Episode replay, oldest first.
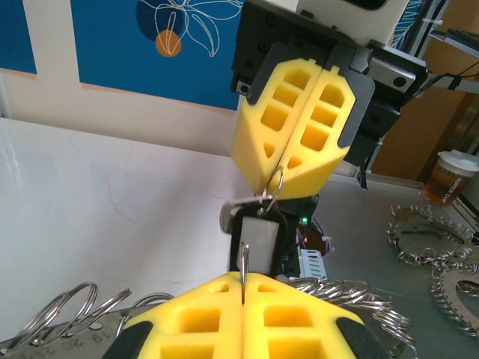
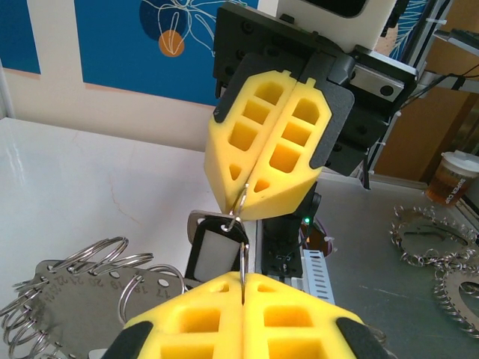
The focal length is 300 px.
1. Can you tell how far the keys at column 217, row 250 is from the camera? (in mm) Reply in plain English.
Roughly 126 millimeters.
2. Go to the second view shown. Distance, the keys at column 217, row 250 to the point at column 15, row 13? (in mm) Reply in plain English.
I'd say 877 millimeters.
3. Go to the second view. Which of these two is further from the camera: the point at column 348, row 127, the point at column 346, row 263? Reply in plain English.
The point at column 346, row 263 is deeper.
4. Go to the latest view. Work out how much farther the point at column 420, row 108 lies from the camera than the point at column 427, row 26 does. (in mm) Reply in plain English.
Approximately 296 millimeters.
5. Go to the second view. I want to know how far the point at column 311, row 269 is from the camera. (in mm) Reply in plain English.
Looks like 519 millimeters.
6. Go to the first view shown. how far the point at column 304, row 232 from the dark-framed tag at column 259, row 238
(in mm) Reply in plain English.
Estimated: 493 millimeters.
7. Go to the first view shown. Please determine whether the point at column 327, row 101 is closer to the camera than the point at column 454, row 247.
yes
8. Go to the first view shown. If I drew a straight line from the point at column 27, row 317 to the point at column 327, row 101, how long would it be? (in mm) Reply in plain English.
That's roughly 446 millimeters.
